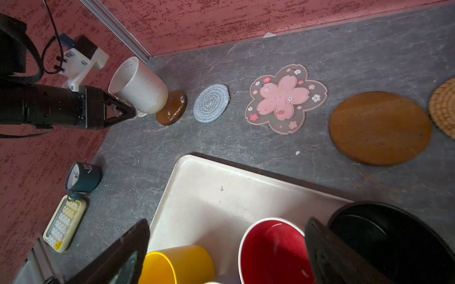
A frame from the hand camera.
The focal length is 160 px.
Question: If the white cup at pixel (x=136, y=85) were spun around to face directly away from the grey woven round, which side of the picture would it be facing, left or right?
Answer: Left

Question: Which direction, right or left from the camera's perspective, does the white cup travel if someone pushes it directly away from the grey woven round?
Answer: Left

